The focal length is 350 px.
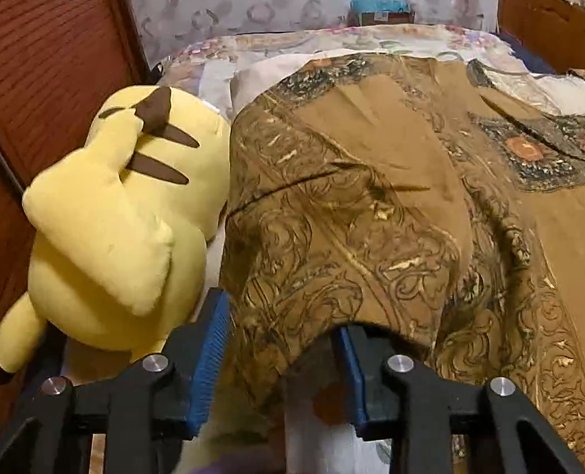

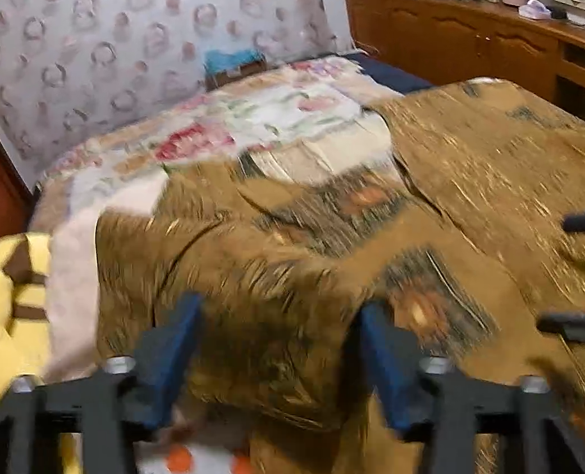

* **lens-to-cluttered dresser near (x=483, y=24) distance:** 115.9 cm
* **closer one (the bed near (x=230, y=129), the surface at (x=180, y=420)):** The surface at (x=180, y=420)
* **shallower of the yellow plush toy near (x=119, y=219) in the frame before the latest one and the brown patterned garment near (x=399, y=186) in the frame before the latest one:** The brown patterned garment
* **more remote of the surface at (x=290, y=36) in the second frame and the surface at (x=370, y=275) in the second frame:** The surface at (x=290, y=36) in the second frame
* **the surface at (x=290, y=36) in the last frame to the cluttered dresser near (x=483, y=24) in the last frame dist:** 119.1 cm
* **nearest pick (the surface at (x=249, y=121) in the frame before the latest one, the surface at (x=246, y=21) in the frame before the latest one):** The surface at (x=249, y=121) in the frame before the latest one
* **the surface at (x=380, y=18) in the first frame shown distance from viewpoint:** 153.4 cm
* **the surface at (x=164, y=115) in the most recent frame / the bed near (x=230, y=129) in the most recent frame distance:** 39.5 cm
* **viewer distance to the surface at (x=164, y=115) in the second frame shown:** 127.0 cm
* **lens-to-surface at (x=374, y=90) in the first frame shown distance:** 21.0 cm
